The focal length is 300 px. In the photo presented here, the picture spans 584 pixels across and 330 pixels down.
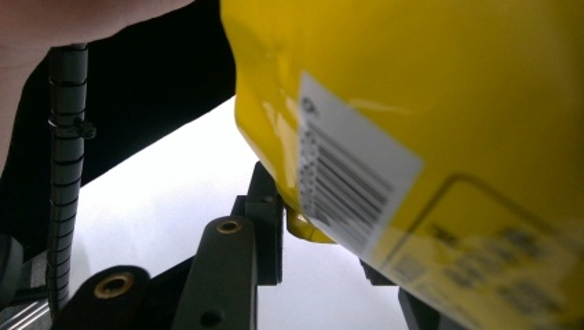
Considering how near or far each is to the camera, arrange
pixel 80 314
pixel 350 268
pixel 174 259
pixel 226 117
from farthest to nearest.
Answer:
1. pixel 226 117
2. pixel 174 259
3. pixel 350 268
4. pixel 80 314

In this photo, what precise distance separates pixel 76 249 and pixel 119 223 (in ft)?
0.151

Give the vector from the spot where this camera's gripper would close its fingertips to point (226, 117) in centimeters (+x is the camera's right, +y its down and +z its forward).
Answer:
(-9.4, -6.8, 28.0)

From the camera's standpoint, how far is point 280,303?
0.212 metres

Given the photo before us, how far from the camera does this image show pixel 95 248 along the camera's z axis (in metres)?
0.293

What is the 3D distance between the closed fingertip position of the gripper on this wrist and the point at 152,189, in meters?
0.275

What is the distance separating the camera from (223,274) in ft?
0.204

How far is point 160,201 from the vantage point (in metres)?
0.316

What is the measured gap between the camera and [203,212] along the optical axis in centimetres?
29.0

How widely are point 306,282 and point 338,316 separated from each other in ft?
0.107

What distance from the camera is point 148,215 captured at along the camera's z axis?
307mm

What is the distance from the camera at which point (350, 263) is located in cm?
21.9

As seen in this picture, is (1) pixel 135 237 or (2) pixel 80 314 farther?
(1) pixel 135 237

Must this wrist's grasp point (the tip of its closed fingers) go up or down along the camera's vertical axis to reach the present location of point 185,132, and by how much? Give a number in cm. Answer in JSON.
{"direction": "up", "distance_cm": 4.9}

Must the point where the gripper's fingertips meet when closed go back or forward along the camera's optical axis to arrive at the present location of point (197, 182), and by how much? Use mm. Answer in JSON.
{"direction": "forward", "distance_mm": 210}

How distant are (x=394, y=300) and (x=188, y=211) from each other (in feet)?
0.664

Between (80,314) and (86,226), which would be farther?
(86,226)

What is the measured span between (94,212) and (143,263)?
0.370 feet

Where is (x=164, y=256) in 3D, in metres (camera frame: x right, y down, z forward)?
(-0.113, 0.082, 0.265)

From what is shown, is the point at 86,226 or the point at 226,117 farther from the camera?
the point at 226,117

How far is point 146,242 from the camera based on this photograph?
28.2 cm

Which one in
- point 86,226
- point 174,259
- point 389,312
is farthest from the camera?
point 86,226

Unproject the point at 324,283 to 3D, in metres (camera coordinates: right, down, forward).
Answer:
(0.024, 0.085, 0.214)

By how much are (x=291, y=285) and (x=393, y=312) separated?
0.235 feet

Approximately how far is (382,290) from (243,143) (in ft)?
0.711

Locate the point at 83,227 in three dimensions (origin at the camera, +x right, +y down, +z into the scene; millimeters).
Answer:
(-223, 67, 318)

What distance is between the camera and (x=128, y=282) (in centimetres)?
6.2
